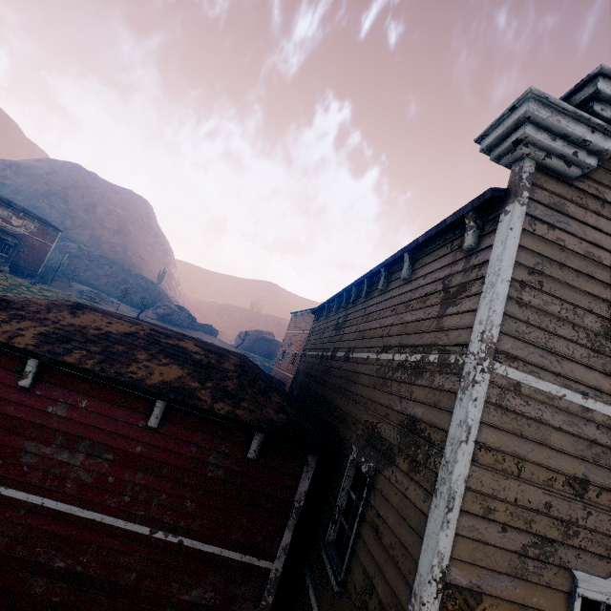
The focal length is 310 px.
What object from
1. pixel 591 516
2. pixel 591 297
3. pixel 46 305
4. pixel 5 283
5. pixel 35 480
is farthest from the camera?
pixel 5 283

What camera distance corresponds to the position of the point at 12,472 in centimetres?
484

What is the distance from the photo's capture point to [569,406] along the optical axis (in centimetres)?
336

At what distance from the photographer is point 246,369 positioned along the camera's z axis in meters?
7.19

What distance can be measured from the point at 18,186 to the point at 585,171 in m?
89.7

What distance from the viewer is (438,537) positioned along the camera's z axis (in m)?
2.89

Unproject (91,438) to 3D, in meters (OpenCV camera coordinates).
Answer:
(-3.57, 2.22, 5.08)

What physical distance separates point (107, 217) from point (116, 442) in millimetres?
80298

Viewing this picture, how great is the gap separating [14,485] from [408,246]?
7683 millimetres

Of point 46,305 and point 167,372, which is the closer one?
point 167,372

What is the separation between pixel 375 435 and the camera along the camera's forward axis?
4.82 metres

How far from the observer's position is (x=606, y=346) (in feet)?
11.7

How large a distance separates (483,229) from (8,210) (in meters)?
48.4

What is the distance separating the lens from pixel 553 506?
3.15 meters

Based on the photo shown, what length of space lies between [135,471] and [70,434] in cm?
122

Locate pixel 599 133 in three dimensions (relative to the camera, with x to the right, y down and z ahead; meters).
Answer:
(3.46, -2.03, 3.61)

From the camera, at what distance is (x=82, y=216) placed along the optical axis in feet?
217

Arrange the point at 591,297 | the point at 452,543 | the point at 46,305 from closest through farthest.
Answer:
the point at 452,543
the point at 591,297
the point at 46,305

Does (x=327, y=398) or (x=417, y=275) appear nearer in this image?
(x=417, y=275)

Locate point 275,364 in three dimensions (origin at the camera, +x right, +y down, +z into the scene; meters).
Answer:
(-3.16, 6.17, 32.09)

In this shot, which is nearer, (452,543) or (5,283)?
(452,543)

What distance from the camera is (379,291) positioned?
7.18m

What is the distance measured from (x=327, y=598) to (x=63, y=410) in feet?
16.6
